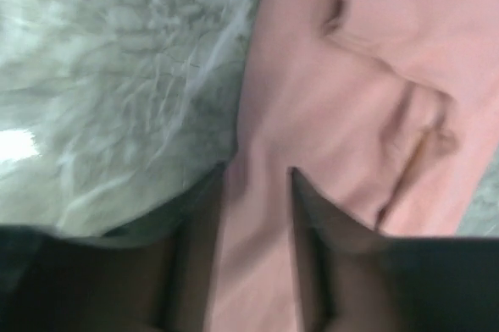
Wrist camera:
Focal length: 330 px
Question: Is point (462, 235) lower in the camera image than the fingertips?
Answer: Yes.

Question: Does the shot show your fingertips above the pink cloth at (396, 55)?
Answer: No.

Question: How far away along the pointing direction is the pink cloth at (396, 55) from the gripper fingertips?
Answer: The pink cloth is 6.5 cm ahead.

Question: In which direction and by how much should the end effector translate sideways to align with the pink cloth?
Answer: Best guess: 7.3 cm right.

